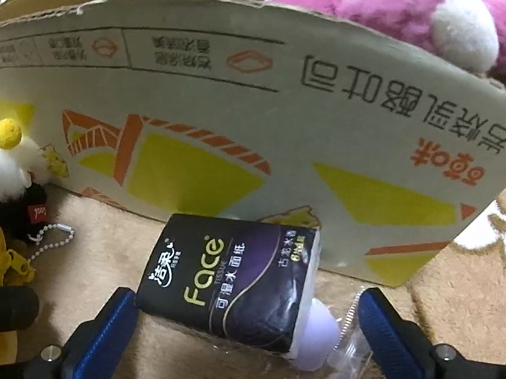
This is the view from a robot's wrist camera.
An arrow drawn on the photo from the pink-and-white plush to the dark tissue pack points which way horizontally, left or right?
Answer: left
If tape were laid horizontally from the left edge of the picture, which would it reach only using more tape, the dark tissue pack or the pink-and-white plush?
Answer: the pink-and-white plush
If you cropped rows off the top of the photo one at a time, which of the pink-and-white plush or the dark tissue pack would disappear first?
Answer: the pink-and-white plush
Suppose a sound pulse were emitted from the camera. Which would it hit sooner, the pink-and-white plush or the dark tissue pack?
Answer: the pink-and-white plush
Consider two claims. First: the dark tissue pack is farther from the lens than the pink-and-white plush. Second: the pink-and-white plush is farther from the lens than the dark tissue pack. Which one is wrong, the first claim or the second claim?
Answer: the second claim
